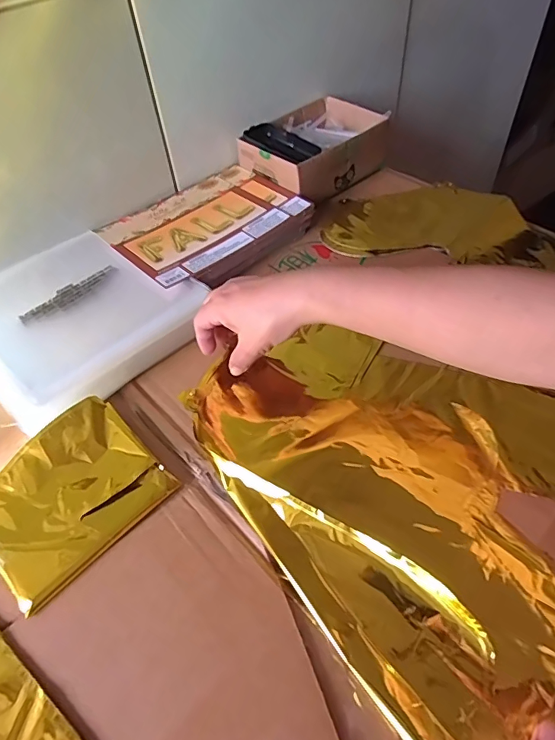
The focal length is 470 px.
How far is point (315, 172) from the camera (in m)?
0.633
